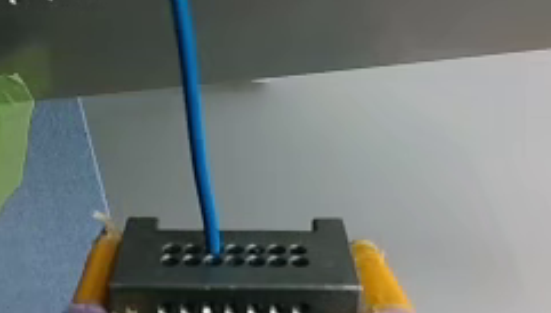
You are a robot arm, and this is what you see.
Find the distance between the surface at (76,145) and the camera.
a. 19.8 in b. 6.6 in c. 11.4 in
a
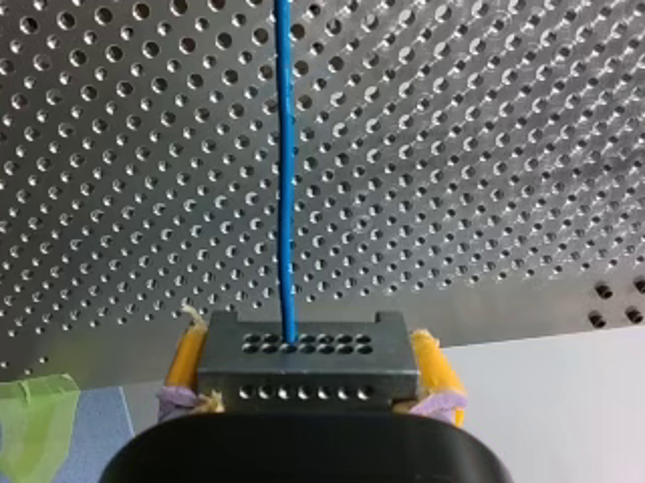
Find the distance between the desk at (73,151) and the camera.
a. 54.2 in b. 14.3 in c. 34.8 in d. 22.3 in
b
